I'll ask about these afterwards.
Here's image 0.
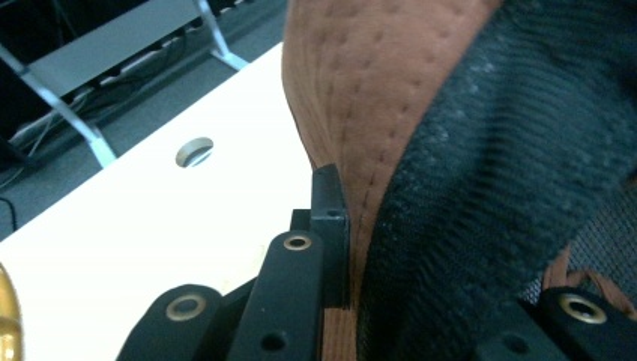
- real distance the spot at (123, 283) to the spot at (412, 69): 328 millimeters.
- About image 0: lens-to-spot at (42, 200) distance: 1354 millimeters.
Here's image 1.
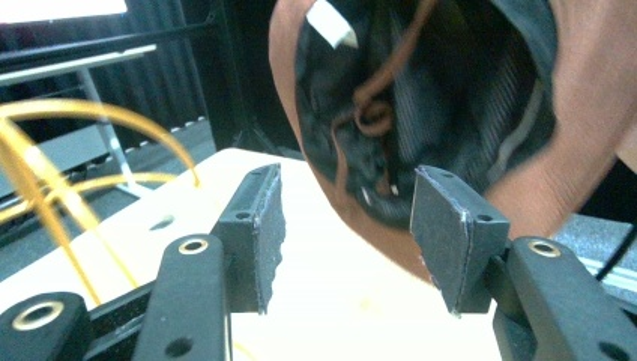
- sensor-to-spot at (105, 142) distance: 1637 millimeters.
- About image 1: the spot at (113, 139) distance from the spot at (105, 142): 44 millimeters.
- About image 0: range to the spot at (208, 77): 1661 millimeters.
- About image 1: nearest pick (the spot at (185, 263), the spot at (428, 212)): The spot at (185, 263).
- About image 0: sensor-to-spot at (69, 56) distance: 1324 millimeters.
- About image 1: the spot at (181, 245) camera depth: 70 millimeters.
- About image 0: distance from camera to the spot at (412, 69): 83 millimeters.
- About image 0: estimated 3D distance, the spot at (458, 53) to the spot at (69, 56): 1700 millimeters.
